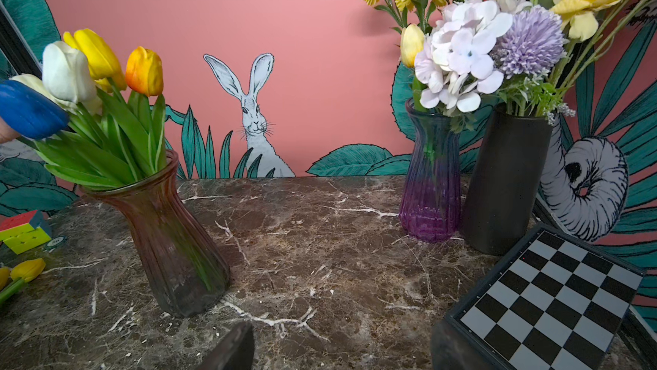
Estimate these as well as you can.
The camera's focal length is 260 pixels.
1. Treating the image as a 2D array with row 0 at the bottom, is the matte black vase in a higher-numbered row than the lilac pompom bloom?
no
2. If the photo is rotated 90 degrees clockwise, which ends up farther right: the matte black vase or the lilac pompom bloom?
the lilac pompom bloom
3. If I nudge the matte black vase horizontally to increase its separation from the gripper, does it move right or left?
right
